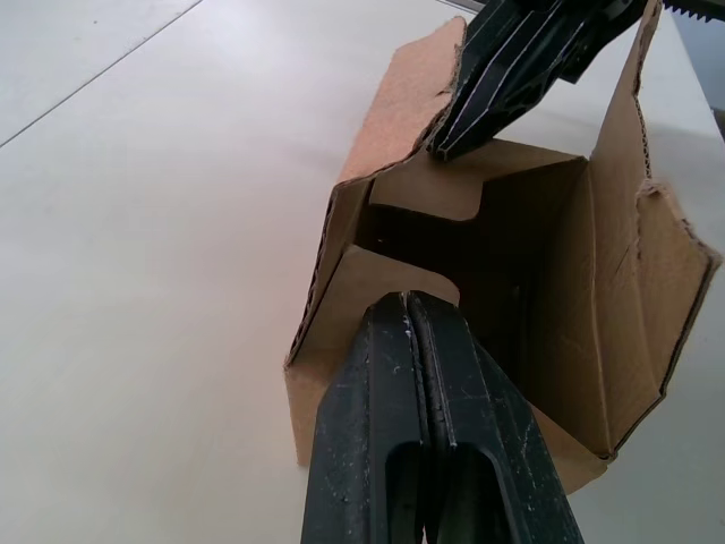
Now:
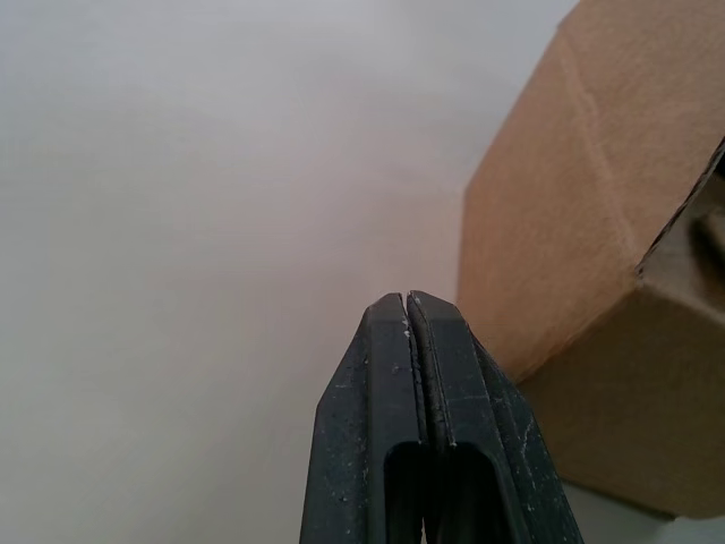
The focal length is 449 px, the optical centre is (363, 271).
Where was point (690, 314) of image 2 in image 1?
on the gripper
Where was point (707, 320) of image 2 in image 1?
on the gripper
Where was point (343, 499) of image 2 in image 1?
on the gripper
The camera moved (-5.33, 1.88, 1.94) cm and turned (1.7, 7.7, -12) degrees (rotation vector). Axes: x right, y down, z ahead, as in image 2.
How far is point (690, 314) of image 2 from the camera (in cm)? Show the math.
In image 1: it moves with the camera, so can't triangulate
Depth by eye: about 6.2 cm
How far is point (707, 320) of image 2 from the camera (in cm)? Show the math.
In image 1: it moves with the camera, so can't triangulate
Depth by eye: about 6.2 cm
